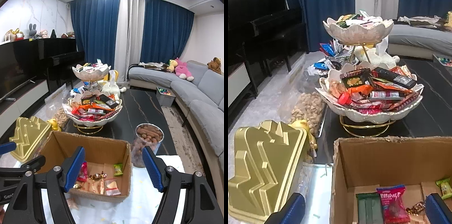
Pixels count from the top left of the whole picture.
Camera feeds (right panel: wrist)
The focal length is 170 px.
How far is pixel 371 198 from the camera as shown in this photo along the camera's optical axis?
0.295 meters

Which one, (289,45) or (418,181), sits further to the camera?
(289,45)

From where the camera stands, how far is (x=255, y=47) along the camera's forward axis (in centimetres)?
151.1

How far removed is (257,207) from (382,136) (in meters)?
0.352

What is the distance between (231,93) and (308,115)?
3.574 ft

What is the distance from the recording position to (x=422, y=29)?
156.5cm

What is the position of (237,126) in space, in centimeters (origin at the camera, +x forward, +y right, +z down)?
(127.5, -86.0, 7.6)

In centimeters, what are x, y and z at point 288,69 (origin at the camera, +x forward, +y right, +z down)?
(189.2, -58.9, -50.1)

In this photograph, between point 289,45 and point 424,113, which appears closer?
point 424,113

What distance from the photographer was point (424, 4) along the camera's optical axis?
191.0 centimetres

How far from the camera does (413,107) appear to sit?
39.5cm

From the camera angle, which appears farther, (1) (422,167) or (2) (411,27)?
(2) (411,27)

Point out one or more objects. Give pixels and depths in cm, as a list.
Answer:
- small green candy (445, 188): 27.8 cm
- dark green packet (370, 209): 27.7 cm
- red packet (393, 205): 25.8 cm
- two-tier shell-shaped snack stand (371, 92): 41.0 cm
- open cardboard box (403, 154): 25.6 cm
- gold tiered lid (268, 170): 24.1 cm

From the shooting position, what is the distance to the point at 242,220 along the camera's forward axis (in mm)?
216

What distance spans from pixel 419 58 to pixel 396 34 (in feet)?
1.159

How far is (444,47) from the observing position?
58.08 inches

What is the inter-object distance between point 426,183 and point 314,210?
242 mm

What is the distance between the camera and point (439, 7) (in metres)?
1.869
